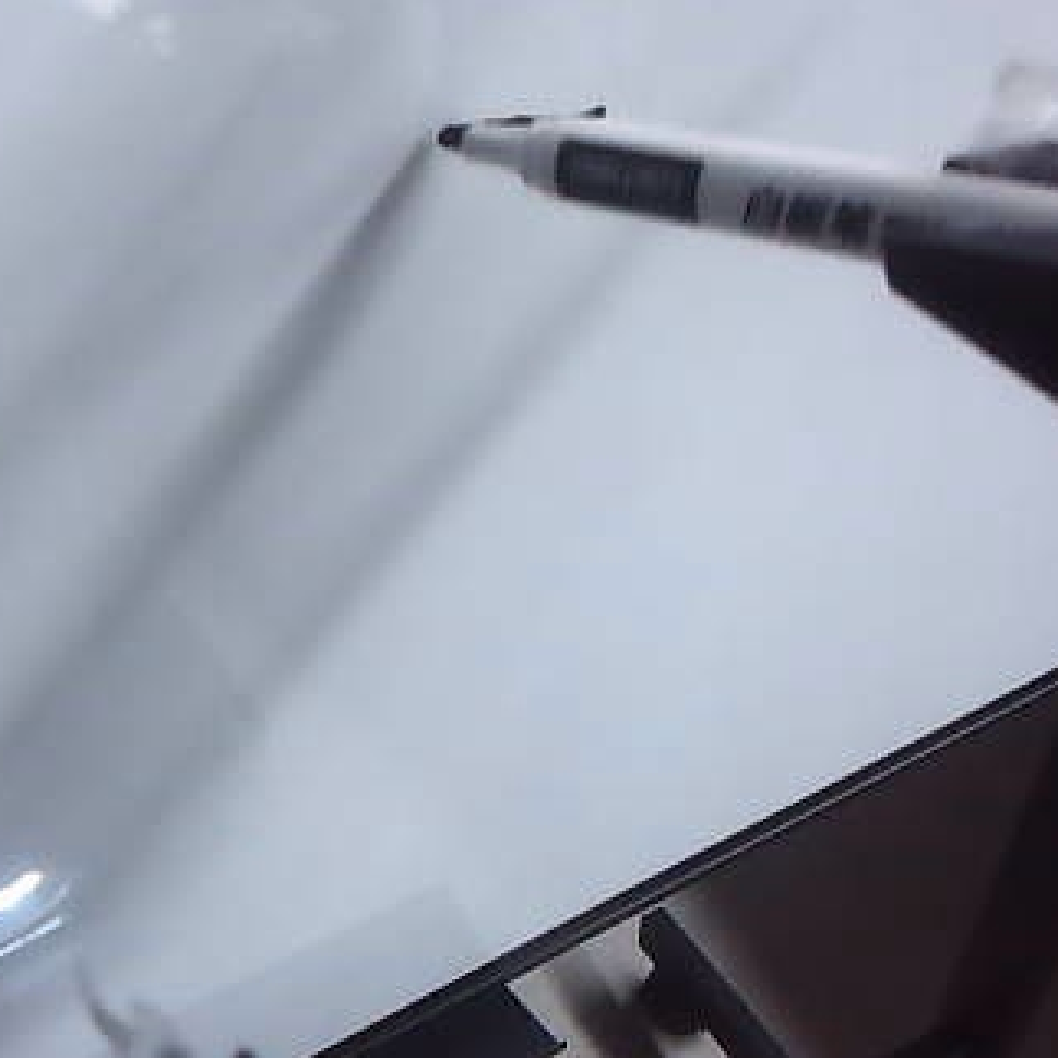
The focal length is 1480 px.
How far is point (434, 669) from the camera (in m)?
0.39
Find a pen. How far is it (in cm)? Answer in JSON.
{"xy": [705, 181], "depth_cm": 24.5}
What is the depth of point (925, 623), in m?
0.52
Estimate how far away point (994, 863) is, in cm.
78.7
